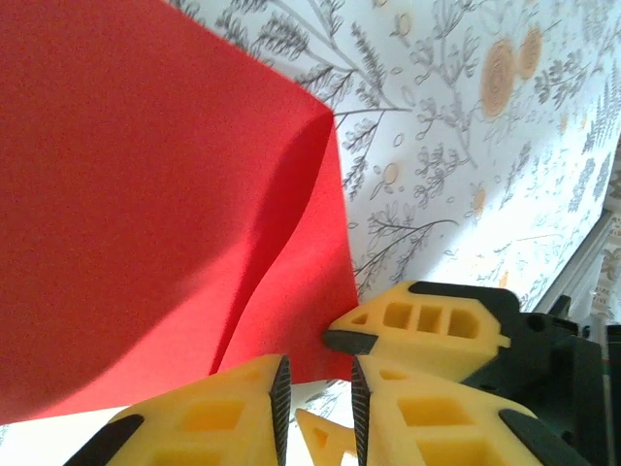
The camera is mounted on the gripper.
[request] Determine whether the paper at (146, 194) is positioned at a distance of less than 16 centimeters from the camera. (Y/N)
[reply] Y
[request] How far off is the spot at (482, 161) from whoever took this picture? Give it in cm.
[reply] 21.2
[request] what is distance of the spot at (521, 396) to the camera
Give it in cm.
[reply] 12.7
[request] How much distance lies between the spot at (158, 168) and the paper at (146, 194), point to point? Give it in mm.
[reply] 7
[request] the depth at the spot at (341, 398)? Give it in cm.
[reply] 17.7
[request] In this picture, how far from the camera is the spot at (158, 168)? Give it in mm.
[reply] 90
